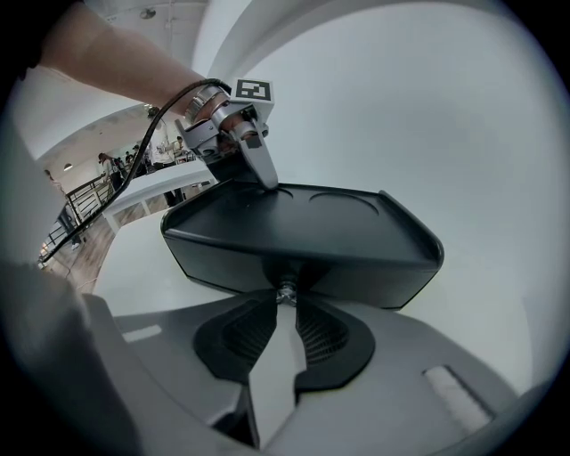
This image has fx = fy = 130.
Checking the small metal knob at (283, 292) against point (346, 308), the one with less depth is point (346, 308).
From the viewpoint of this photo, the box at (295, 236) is 11cm away.
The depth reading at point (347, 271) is 8cm.
